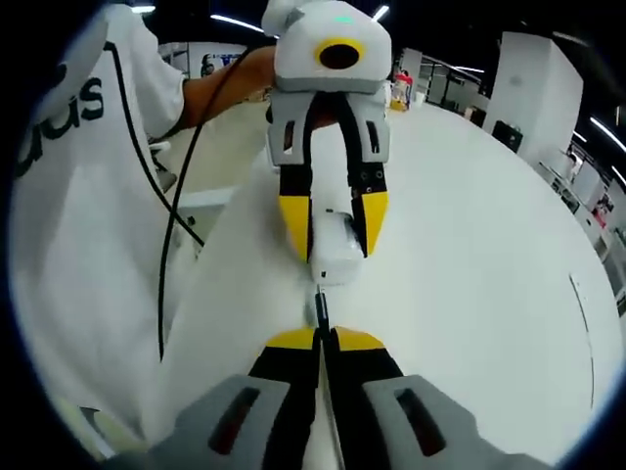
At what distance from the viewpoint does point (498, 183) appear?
348mm

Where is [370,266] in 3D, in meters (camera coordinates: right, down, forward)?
(0.039, 0.024, 0.175)

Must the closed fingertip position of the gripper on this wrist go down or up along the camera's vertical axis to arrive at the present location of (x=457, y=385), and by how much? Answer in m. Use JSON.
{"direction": "down", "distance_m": 0.054}

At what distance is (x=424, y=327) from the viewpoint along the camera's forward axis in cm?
13.7

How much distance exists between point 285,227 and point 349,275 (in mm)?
85

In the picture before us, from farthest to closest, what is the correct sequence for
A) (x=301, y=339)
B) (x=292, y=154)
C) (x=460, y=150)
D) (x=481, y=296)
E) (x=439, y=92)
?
(x=439, y=92), (x=460, y=150), (x=481, y=296), (x=292, y=154), (x=301, y=339)

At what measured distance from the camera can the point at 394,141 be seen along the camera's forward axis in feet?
1.329

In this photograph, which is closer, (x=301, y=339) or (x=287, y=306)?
(x=301, y=339)

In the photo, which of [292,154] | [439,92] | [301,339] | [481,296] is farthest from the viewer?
[439,92]

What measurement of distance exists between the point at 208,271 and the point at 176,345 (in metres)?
0.071

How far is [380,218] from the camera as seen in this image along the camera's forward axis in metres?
0.146

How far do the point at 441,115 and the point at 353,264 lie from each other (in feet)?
4.395

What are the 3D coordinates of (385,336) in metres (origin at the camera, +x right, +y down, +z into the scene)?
(0.044, 0.070, 0.133)

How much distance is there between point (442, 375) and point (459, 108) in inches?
306.55

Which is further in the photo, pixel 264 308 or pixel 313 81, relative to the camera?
pixel 264 308

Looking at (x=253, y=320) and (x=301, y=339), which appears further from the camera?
(x=253, y=320)

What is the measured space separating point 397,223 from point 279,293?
0.143m

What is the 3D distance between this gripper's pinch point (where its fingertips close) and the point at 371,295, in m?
0.040

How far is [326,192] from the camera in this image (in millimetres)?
246

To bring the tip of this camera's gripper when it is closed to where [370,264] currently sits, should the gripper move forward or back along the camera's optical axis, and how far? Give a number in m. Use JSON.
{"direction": "forward", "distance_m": 0.048}

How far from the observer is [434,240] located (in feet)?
0.662

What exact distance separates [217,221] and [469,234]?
29.7 centimetres

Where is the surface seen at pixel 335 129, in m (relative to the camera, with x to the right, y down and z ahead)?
(0.023, -0.250, 0.424)

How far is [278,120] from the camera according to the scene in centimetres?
12.0

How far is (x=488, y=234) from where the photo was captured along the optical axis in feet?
0.715

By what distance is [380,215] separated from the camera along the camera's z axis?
0.479 ft

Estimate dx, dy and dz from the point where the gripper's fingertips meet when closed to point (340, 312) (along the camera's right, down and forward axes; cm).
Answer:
(0.1, -0.2, 1.7)
